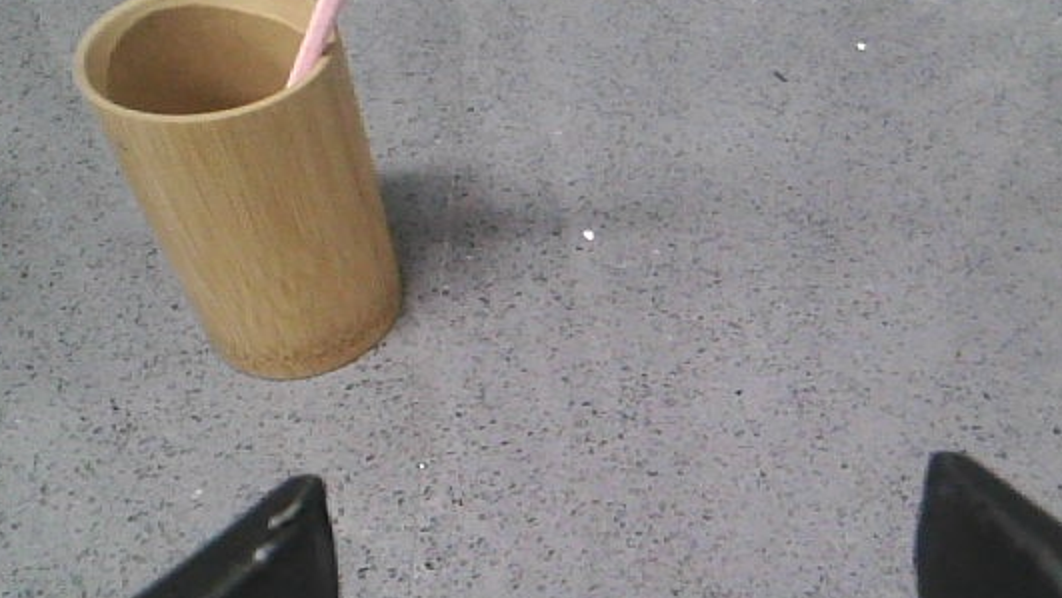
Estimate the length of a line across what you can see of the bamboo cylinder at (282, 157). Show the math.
Physical size ≈ 7.6 cm
Edge pixels: (152, 225), (360, 118)
Size in pixels = √((360 − 152)² + (225 − 118)²) = 234 px
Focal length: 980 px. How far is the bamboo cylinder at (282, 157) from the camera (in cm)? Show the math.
Depth = focal length × physical size / size in pixels = 980 × 7.6 / 234 = 31.8 cm
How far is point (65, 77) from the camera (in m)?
0.513
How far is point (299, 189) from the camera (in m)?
0.319
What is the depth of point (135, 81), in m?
0.330
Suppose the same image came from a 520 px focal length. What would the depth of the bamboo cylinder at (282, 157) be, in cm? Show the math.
Depth = focal length × physical size / size in pixels = 520 × 7.6 / 234 = 16.9 cm
